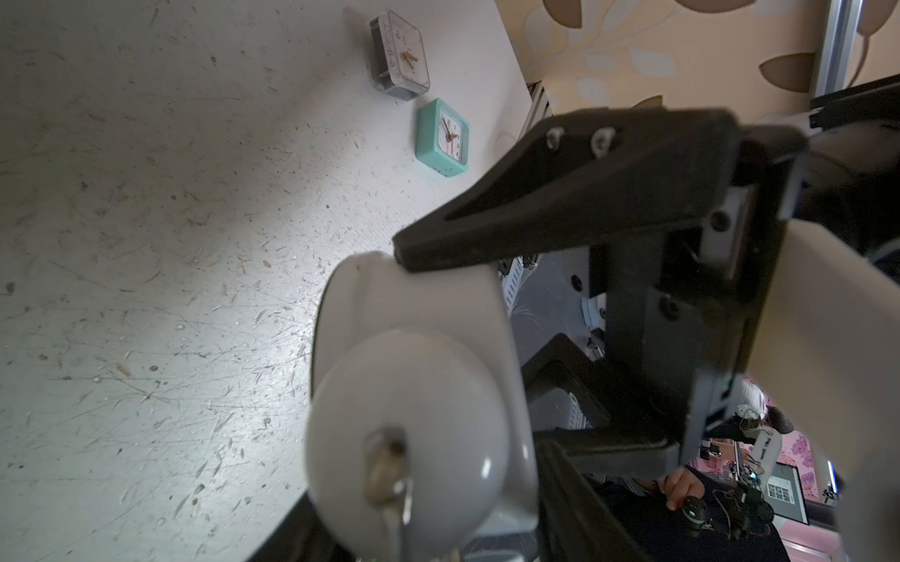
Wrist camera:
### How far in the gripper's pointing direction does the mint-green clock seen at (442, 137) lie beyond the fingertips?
31.1 cm.

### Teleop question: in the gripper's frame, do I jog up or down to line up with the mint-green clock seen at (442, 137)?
Up.

